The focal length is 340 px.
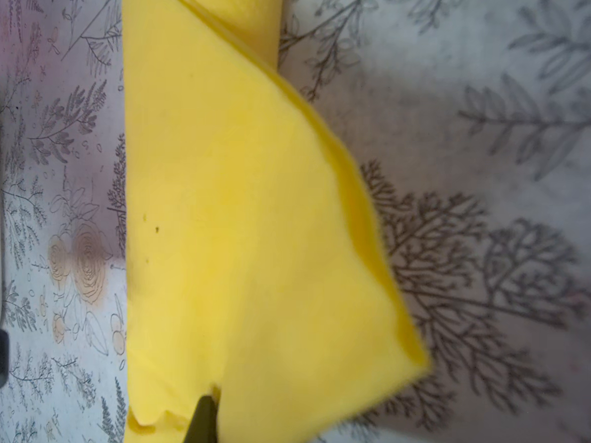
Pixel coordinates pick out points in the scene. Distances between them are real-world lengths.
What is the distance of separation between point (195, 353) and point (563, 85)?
9.1 cm

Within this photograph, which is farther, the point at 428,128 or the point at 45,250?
the point at 45,250

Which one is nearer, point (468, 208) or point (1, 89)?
point (468, 208)

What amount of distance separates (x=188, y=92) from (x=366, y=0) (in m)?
0.04

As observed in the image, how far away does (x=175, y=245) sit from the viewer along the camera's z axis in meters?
0.09

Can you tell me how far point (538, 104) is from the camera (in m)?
0.07

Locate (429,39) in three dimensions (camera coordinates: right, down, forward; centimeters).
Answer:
(2.5, -3.4, 7.4)

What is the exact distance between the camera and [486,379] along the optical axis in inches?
2.76

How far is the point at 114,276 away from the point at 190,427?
0.09 meters

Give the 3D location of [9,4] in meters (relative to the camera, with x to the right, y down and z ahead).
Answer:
(-0.213, -0.154, 0.214)

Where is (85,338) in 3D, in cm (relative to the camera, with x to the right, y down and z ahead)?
(-11.0, 5.8, 15.7)

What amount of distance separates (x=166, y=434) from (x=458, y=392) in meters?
0.08

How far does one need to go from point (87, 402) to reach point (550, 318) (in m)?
0.19

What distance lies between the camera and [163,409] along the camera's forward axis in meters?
0.10

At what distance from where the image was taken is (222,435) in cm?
7.4

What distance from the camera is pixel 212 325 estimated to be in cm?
8.3

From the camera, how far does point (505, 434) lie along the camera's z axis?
6.9 cm

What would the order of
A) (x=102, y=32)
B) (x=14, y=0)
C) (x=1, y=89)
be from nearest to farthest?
(x=102, y=32), (x=14, y=0), (x=1, y=89)

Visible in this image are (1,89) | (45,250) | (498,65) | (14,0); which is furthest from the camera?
(1,89)

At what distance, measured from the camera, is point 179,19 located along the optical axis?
0.256 ft

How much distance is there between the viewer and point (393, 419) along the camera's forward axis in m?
0.08

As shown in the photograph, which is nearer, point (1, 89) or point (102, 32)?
point (102, 32)
